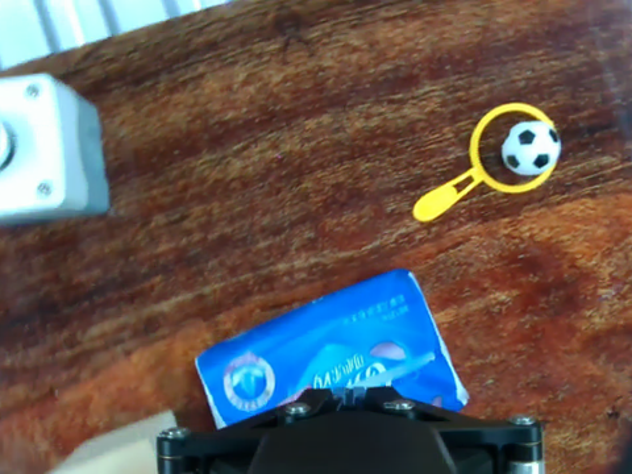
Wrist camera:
distance between the ball at pixel x=533, y=149 and the pack at pixel x=321, y=356: 186 mm
depth to the ball at pixel x=533, y=149: 372 mm
camera depth of pixel x=516, y=356: 402 mm
